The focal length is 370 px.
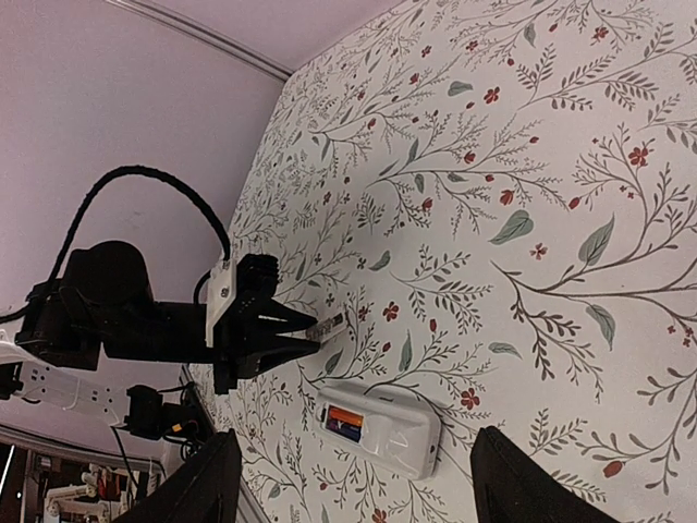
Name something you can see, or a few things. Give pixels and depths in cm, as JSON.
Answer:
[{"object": "remote", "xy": [381, 428], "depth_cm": 24.0}, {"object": "cover", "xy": [329, 325], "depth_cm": 36.6}]

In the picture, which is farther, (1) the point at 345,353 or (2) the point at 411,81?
(2) the point at 411,81

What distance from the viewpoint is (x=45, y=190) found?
1.900ft

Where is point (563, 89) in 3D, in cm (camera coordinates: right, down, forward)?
(15.3, -12.2, 21.9)

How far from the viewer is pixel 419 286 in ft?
0.933

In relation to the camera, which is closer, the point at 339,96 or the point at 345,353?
the point at 345,353

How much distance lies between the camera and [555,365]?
0.180 m

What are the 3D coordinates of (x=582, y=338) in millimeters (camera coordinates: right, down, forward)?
(126, 42, 172)

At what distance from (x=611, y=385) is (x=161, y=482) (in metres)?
0.978

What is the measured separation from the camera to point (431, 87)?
34.4 cm

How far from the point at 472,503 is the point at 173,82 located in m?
0.891

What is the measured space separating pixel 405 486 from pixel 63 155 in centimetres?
82.4

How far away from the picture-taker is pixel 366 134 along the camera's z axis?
0.420 meters

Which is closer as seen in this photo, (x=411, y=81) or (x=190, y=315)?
(x=190, y=315)

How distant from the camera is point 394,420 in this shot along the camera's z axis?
0.236 meters

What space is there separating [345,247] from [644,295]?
11.09 inches

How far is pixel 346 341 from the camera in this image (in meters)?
0.336

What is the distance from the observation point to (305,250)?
45.4cm
